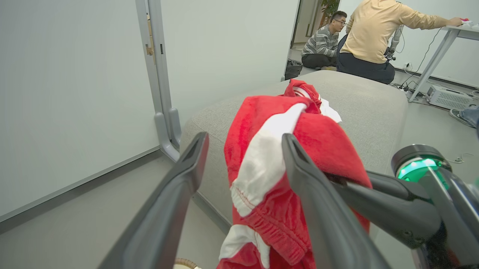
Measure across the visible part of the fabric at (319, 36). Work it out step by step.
True size ≈ 32.7 cm
Edges: (319, 53), (320, 28)
Apparent size = √((320 − 319)² + (53 − 28)²) = 25 px
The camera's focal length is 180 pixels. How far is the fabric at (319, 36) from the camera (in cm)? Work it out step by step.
Distance from the camera = focal length × true size / apparent size = 180 × 32.7 / 25 = 235.4 cm
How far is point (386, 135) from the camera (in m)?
0.533
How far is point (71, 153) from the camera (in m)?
0.569
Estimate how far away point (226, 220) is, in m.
0.503
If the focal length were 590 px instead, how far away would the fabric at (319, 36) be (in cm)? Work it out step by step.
Distance from the camera = focal length × true size / apparent size = 590 × 32.7 / 25 = 771.7 cm
